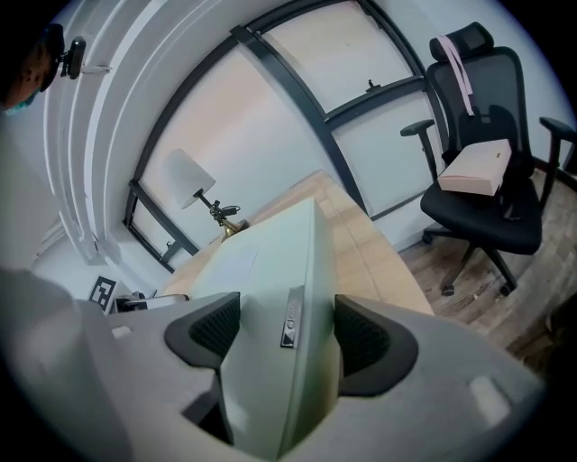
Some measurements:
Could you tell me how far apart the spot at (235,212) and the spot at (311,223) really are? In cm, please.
40.4 centimeters
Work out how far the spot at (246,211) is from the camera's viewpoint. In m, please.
1.054 meters
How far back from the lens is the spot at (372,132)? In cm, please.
65.6 centimeters
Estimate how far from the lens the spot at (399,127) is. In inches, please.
23.8 inches
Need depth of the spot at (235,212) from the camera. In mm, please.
464 millimeters
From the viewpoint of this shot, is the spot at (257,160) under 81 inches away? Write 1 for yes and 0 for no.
1
